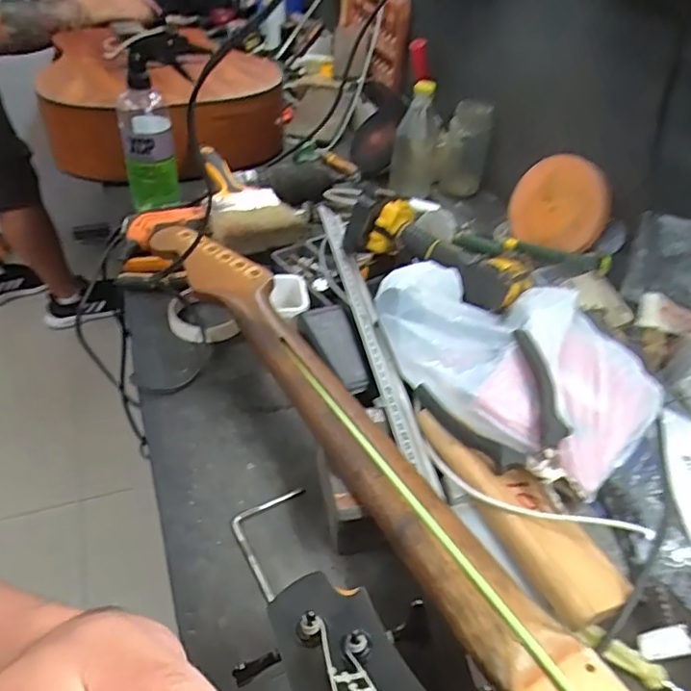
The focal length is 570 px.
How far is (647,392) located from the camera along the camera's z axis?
49.4 cm

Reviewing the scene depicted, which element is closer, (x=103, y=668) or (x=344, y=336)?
(x=103, y=668)

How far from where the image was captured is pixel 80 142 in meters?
0.95

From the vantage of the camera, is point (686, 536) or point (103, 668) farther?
point (686, 536)

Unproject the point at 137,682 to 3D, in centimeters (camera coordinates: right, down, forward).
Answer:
(-5.1, 8.3, 14.0)

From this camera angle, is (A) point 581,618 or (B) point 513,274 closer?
(A) point 581,618

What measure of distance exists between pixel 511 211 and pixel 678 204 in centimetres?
19.2

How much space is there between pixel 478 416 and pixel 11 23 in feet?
4.11

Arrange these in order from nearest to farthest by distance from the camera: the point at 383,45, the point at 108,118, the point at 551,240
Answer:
the point at 551,240 → the point at 108,118 → the point at 383,45

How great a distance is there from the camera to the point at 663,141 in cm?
56.0

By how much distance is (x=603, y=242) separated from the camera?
70.8 cm

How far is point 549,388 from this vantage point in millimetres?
480

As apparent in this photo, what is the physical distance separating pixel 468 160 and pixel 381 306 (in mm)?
479

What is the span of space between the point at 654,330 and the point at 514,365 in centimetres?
22.8

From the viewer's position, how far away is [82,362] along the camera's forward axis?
5.721ft

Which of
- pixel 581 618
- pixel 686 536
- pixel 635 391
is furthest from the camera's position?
pixel 635 391

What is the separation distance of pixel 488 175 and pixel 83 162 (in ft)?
2.32

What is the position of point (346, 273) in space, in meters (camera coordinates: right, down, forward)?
(0.002, -0.080, 0.637)

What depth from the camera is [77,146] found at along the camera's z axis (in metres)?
0.96

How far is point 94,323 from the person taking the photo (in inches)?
70.77

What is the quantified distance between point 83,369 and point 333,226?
133.8 centimetres

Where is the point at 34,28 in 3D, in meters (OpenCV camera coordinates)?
(-0.646, -0.658, 1.181)

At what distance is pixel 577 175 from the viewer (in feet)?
2.24
